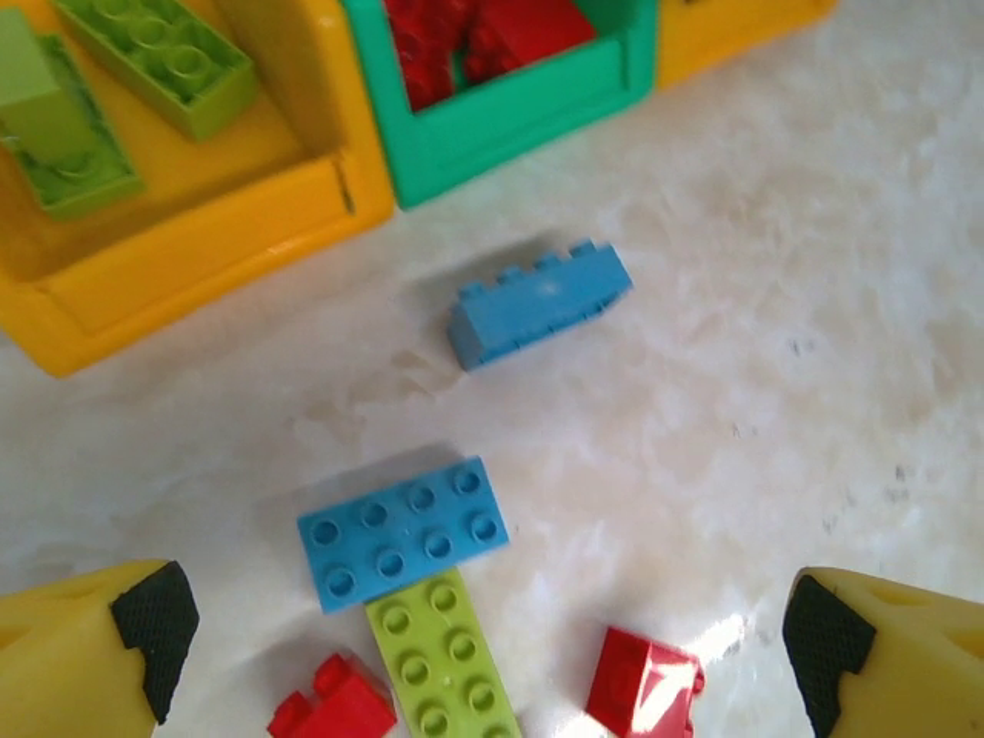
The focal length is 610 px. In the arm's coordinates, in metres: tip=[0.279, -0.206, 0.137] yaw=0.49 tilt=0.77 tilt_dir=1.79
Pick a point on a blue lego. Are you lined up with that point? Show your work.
Blue lego: at (374, 545)
Where the gripper would land if lowered vertically: (404, 571)
Gap right in the picture ≈ -0.009 m
Gap up in the picture ≈ 0.008 m
Picture right, in the arm's axes = (cos(yaw), sin(yaw)) = (cos(0.49), sin(0.49)) = (0.882, 0.471)
Picture up, in the arm's axes = (-sin(yaw), cos(yaw)) = (-0.471, 0.882)
Move = gap right × picture right + gap up × picture up = -0.009 × (0.882, 0.471) + 0.008 × (-0.471, 0.882) = (-0.012, 0.003) m
Goal = tip + move = (0.279, -0.206) + (-0.012, 0.003) = (0.267, -0.203) m
Distance to move = √((-0.012)² + 0.003²) = 0.012 m
Lined up (within 0.02 m)? 0.012 < 0.02, so yes
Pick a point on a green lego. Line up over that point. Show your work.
Green lego: at (425, 623)
Where the gripper would land if lowered vertically: (404, 571)
Gap right in the picture ≈ 0.008 m
Gap up in the picture ≈ -0.015 m
Picture right, in the arm's axes = (cos(yaw), sin(yaw)) = (cos(0.49), sin(0.49)) = (0.882, 0.471)
Picture up, in the arm's axes = (-sin(yaw), cos(yaw)) = (-0.471, 0.882)
Move = gap right × picture right + gap up × picture up = 0.008 × (0.882, 0.471) + (-0.015) × (-0.471, 0.882) = (0.014, -0.009) m
Goal = tip + move = (0.279, -0.206) + (0.014, -0.009) = (0.293, -0.215) m
Distance to move = √(0.014² + (-0.009)²) = 0.017 m
Lined up already (within 0.02 m)? 0.017 < 0.02, so yes
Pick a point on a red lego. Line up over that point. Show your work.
Red lego: at (648, 683)
Where the gripper would land if lowered vertically: (404, 571)
Gap right in the picture ≈ 0.081 m
Gap up in the picture ≈ -0.035 m
Picture right, in the arm's axes = (cos(yaw), sin(yaw)) = (cos(0.49), sin(0.49)) = (0.882, 0.471)
Picture up, in the arm's axes = (-sin(yaw), cos(yaw)) = (-0.471, 0.882)
Move = gap right × picture right + gap up × picture up = 0.081 × (0.882, 0.471) + (-0.035) × (-0.471, 0.882) = (0.088, 0.007) m
Goal = tip + move = (0.279, -0.206) + (0.088, 0.007) = (0.367, -0.199) m
Distance to move = √(0.088² + 0.007²) = 0.088 m
Lined up already (within 0.02 m)? 0.088 ≥ 0.02, so no
